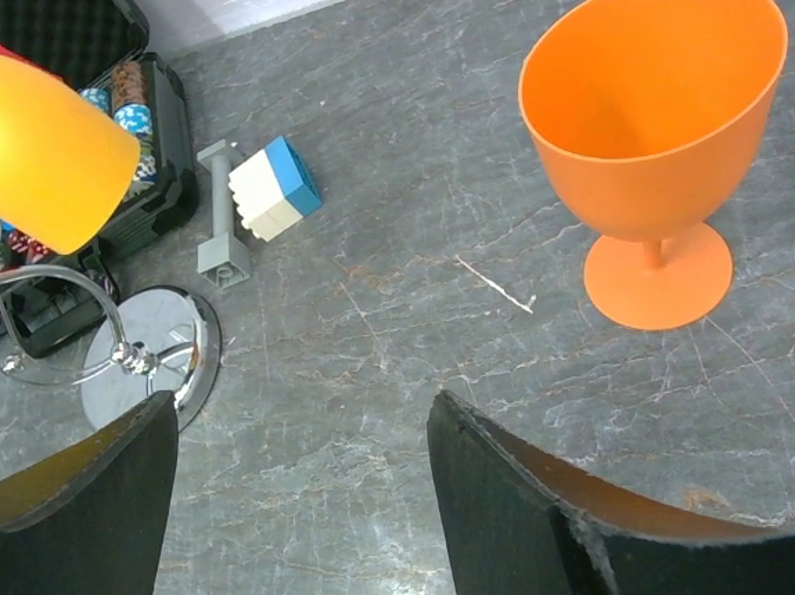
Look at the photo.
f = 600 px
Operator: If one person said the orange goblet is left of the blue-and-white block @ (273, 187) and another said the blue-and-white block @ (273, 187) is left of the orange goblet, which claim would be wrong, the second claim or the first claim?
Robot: The first claim.
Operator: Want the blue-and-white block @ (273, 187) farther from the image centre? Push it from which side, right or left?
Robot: Right.
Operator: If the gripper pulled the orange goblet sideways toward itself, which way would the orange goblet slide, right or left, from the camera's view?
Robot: Left.
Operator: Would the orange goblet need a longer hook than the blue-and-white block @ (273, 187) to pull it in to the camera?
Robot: No.
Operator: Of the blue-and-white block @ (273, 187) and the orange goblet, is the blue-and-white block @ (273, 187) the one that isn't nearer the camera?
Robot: Yes.
